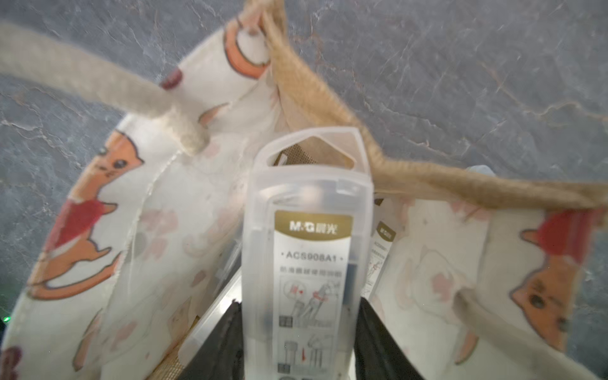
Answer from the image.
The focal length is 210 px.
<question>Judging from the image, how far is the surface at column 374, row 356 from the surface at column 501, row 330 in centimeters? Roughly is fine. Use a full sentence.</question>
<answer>The surface at column 374, row 356 and the surface at column 501, row 330 are 6cm apart.</answer>
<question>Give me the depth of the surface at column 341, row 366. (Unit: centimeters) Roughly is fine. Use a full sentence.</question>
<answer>The z-distance from the camera to the surface at column 341, row 366 is 8cm.</answer>
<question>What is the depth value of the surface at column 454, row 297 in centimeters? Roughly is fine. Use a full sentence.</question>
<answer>The depth of the surface at column 454, row 297 is 10cm.</answer>
